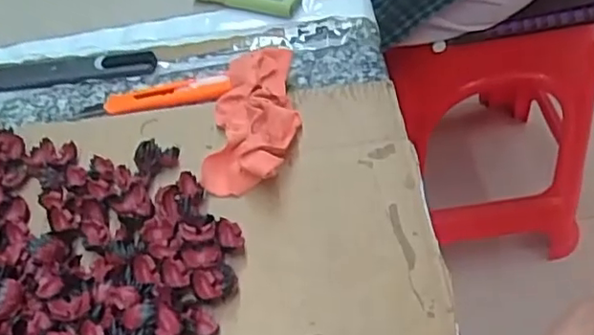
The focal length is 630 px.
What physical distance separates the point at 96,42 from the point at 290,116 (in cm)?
17.1

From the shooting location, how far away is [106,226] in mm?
326

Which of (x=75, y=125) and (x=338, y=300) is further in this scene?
(x=75, y=125)

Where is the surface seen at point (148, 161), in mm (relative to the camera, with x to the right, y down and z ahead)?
(-82, -3, 349)

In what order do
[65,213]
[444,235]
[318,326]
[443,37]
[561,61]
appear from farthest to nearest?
[444,235], [561,61], [443,37], [65,213], [318,326]

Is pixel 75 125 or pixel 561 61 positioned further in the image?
pixel 561 61

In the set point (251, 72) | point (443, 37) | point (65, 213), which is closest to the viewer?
point (65, 213)

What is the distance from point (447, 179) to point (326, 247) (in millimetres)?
1074

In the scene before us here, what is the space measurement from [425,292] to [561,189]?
2.538 feet

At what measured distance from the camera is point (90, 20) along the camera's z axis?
649 mm

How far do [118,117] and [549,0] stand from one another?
0.578 meters

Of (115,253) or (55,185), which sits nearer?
(115,253)

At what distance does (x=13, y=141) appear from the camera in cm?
37.0

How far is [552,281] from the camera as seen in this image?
111.5cm

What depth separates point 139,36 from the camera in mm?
446

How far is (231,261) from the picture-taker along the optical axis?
307mm

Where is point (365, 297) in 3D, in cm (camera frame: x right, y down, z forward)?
(3.2, 6.1, 29.1)

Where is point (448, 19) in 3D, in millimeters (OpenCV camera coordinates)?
(176, -172, 727)

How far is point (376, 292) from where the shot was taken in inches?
11.49

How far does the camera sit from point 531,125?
1.264m

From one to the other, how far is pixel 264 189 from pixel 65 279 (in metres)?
0.109

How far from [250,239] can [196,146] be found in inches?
3.11

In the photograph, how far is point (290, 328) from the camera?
0.935ft
